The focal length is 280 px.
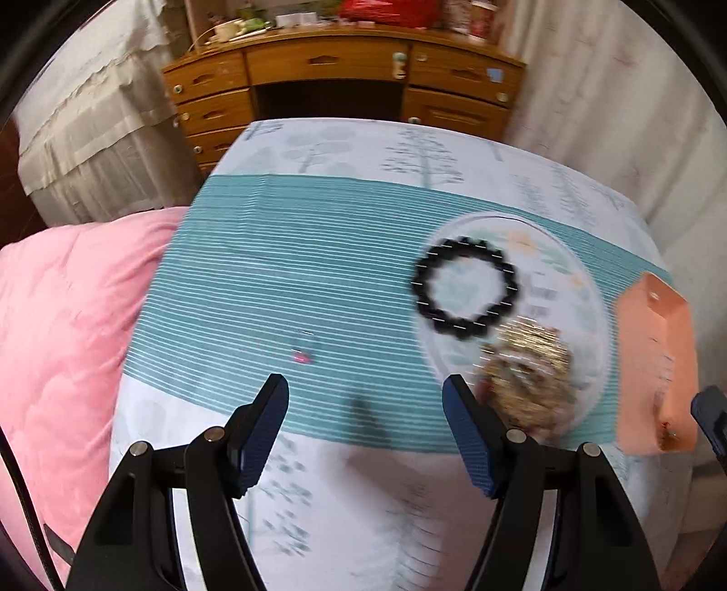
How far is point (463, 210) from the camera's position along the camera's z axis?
242 millimetres

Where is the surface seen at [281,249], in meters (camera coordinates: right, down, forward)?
(-0.065, -0.048, 0.218)

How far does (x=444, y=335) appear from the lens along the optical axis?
18.9 centimetres

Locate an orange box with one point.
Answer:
(656, 368)

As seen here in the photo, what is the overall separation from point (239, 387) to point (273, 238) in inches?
4.86

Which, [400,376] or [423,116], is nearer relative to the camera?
[400,376]

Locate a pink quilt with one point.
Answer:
(63,345)

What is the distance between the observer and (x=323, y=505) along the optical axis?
14.0cm

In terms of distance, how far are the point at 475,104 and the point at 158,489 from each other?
1.003 meters

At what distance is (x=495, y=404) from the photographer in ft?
0.519

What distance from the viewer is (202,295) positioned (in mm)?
200

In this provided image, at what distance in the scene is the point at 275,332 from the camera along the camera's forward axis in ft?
0.617

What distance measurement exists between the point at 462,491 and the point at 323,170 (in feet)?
0.995

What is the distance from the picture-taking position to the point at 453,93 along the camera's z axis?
0.638m

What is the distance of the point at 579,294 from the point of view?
207 mm

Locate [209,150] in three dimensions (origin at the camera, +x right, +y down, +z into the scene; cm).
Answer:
(-61.2, -63.0, 86.6)

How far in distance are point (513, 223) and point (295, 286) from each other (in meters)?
0.213

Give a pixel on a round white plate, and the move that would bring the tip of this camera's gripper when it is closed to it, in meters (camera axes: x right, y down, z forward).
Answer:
(586, 291), offset (0.221, -0.052, 0.079)

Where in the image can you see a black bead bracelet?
[465,288]

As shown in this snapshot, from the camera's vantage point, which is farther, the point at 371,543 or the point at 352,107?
the point at 352,107

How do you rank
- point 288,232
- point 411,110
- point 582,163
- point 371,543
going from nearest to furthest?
point 371,543, point 288,232, point 582,163, point 411,110
